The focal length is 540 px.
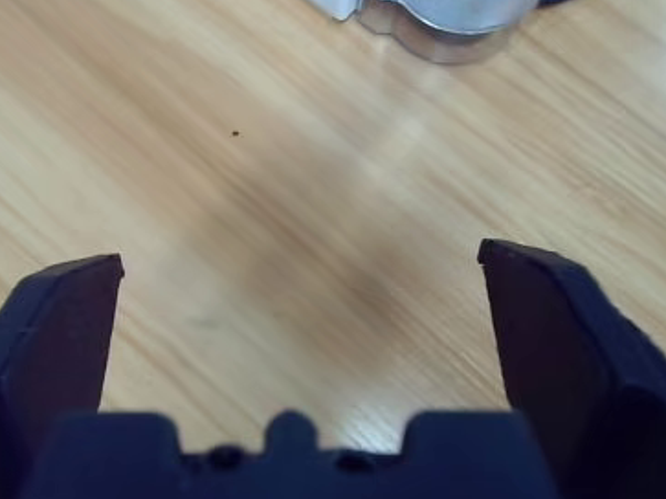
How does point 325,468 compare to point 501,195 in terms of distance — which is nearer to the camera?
point 325,468

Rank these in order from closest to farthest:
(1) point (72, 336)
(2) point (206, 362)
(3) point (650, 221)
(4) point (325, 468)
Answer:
(4) point (325, 468), (1) point (72, 336), (2) point (206, 362), (3) point (650, 221)

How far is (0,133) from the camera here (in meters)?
0.257

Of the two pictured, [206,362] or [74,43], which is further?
[74,43]

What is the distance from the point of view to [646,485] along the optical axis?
7.4 cm

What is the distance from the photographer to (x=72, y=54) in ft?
0.876

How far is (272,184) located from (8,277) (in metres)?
0.131

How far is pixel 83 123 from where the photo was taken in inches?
10.23

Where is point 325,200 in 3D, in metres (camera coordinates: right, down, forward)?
(-0.004, -0.022, 0.256)

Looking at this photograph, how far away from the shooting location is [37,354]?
80 millimetres

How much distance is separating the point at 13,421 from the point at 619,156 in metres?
0.269

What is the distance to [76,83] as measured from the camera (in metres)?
0.264

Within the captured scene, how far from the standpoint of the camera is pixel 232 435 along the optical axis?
23.2 centimetres

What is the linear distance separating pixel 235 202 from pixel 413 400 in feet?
0.396

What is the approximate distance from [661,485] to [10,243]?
0.263 metres

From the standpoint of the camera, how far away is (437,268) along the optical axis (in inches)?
9.89

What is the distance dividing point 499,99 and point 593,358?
211mm

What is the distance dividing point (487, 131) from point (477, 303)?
8.1cm

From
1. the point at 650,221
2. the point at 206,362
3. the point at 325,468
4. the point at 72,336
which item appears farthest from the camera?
the point at 650,221

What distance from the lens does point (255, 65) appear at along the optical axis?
26.9cm

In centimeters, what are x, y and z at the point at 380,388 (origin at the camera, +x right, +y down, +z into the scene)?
(2.1, 6.1, 23.9)

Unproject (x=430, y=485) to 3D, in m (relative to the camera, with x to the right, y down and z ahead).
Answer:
(0.009, 0.023, 0.052)
